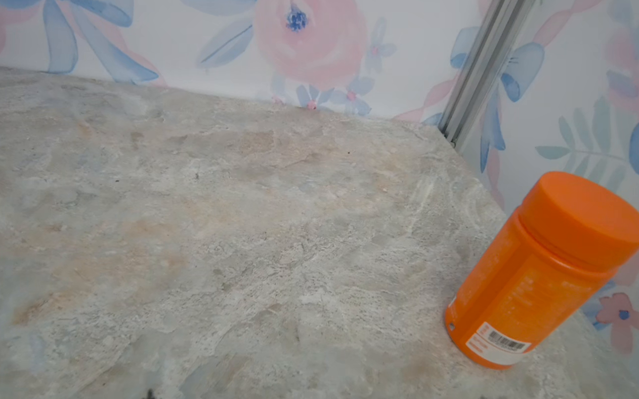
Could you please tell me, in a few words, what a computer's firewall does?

Filters network traffic

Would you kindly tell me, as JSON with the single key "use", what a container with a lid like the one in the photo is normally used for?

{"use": "storing contents such as pills or supplements"}

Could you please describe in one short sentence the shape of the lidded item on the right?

It is roughly cylindrical.

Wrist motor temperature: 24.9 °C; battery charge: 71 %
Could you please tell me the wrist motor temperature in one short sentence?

The wrist motor temperature is 24.9 °C.

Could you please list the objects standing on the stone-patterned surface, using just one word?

Bottle

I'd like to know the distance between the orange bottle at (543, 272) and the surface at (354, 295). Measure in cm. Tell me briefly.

The distance from the orange bottle at (543, 272) to the surface at (354, 295) is 11.3cm.

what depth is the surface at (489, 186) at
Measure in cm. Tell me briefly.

In camera coordinates, the surface at (489, 186) has a depth of 45.7cm.

